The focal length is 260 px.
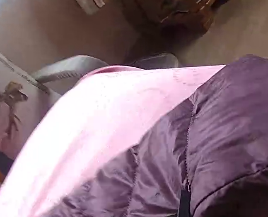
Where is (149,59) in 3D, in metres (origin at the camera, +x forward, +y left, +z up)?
(1.514, -0.085, 0.293)

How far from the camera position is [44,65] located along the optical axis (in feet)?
4.415

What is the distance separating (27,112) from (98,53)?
0.740m

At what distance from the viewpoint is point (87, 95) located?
45.6 centimetres

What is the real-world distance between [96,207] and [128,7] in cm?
162.1

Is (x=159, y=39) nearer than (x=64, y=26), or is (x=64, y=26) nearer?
(x=64, y=26)

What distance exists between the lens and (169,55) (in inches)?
56.57

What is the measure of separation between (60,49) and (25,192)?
1.144 metres

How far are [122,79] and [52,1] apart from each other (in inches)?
47.91

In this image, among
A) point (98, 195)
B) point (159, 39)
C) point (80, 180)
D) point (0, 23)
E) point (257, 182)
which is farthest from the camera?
point (159, 39)

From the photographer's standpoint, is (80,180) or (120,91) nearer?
(80,180)

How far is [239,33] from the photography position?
1.260m

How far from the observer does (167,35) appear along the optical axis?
5.557ft

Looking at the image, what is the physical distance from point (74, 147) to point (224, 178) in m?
0.303

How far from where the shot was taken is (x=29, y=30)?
1291 mm

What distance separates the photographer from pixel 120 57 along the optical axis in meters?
1.619

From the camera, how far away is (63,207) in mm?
234

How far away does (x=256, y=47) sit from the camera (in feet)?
3.637

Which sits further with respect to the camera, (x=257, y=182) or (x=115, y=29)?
(x=115, y=29)

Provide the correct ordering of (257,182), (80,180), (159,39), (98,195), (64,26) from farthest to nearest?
(159,39)
(64,26)
(80,180)
(98,195)
(257,182)

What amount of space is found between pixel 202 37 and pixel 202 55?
187mm

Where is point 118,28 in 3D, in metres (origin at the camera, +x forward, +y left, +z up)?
(1.612, 0.119, 0.524)

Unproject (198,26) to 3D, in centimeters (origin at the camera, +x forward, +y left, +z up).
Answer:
(148.1, -37.8, 51.2)
